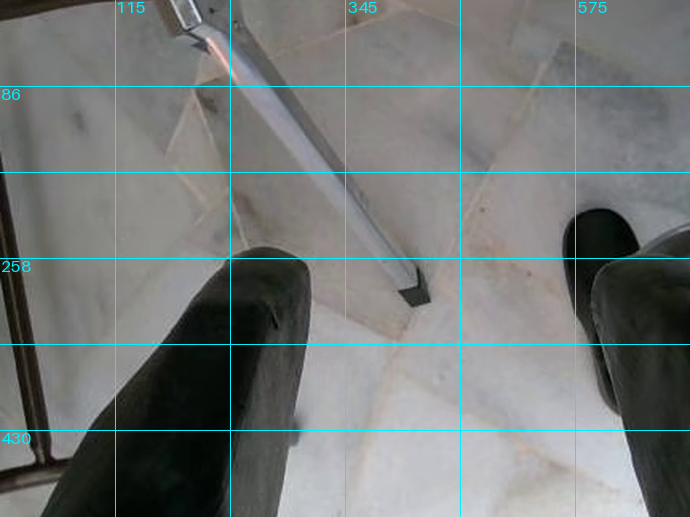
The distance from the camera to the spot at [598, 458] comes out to 59.0 centimeters.
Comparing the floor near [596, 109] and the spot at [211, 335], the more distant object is the floor near [596, 109].
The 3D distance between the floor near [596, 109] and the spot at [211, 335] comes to 56.9 centimeters.
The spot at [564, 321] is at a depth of 59.0 centimeters.
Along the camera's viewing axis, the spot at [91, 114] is 71.3 centimeters out.
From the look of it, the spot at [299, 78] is 64.3 centimeters from the camera.
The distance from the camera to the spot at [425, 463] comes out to 64.1 centimeters.
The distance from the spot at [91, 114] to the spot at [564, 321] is 53.2 centimeters.
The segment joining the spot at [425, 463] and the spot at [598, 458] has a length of 16.5 centimeters.
